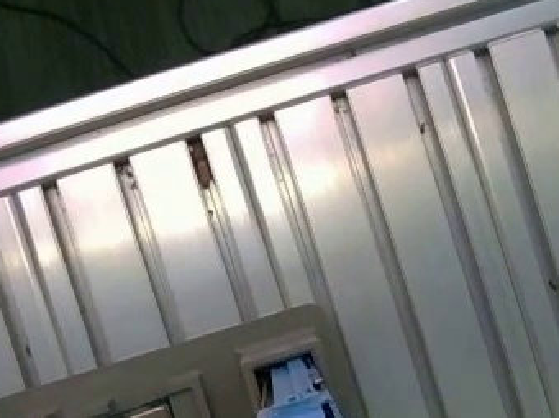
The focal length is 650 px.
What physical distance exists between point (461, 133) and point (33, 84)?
1.02m

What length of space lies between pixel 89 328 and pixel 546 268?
9.72 inches

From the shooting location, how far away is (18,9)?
1.21 meters

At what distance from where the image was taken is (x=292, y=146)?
349 millimetres

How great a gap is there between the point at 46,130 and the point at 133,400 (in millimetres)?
148

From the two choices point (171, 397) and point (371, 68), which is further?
point (371, 68)

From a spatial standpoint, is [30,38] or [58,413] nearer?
[58,413]

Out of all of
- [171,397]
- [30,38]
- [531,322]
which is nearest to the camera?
[171,397]

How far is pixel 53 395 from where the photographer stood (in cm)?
32.5

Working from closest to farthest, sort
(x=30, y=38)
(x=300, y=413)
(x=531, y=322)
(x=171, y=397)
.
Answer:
(x=300, y=413) < (x=171, y=397) < (x=531, y=322) < (x=30, y=38)

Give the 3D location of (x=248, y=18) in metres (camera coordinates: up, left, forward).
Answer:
(0.341, 0.056, 1.215)

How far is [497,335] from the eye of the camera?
1.129ft

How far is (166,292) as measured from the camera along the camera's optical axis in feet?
1.12

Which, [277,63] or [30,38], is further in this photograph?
[30,38]

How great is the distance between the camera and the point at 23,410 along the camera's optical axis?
324mm

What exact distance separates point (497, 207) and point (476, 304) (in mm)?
53

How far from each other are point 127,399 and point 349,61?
21.1cm

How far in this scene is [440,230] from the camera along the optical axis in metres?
0.35

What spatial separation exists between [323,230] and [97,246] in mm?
120

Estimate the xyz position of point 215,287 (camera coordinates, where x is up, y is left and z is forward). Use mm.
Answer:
(-42, 34, 341)

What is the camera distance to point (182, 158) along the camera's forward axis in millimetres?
348

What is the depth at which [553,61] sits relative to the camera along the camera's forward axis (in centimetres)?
35.8

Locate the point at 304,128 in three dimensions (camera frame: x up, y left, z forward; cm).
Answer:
(4.2, -1.3, 35.1)
